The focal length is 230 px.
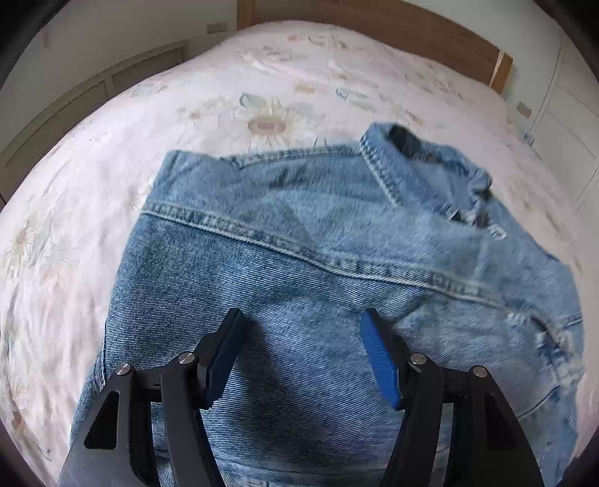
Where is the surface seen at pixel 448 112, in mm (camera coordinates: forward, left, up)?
(418, -373, 352)

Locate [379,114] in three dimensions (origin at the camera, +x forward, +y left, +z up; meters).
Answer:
(0.310, -0.126, 0.221)

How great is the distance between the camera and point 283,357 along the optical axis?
0.10m

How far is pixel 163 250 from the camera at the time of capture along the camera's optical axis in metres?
0.12

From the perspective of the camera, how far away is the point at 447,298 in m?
0.12

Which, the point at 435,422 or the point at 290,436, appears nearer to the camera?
the point at 435,422

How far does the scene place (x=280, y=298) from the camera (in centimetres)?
11.6

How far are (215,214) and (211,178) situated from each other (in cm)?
3.8

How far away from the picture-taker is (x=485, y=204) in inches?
7.13

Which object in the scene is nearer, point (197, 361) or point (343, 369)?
point (197, 361)

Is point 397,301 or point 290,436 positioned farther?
point 397,301

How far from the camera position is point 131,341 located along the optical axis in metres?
0.09

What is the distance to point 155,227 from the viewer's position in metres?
0.12

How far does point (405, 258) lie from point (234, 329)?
10.1 cm

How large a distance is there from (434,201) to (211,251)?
0.578 ft

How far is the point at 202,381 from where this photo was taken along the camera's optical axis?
62 millimetres

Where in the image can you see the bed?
(112,157)

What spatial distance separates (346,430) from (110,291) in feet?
0.53

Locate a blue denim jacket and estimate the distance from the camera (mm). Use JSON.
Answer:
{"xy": [299, 244], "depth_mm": 127}
